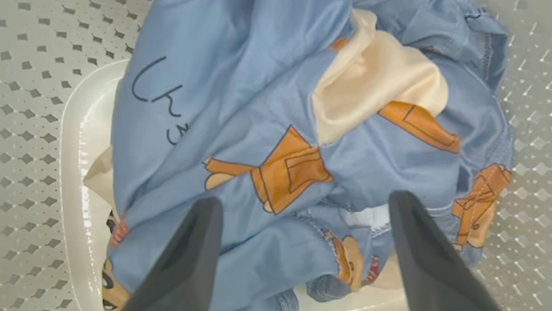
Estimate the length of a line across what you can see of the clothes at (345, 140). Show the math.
True size ≈ 18.2 cm
Opposite edges: (112, 119), (513, 156)
Apparent size = √((513 − 112)² + (156 − 119)²) = 403 px
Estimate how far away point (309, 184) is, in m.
0.15
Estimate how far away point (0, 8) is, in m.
0.17
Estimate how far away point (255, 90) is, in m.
0.14
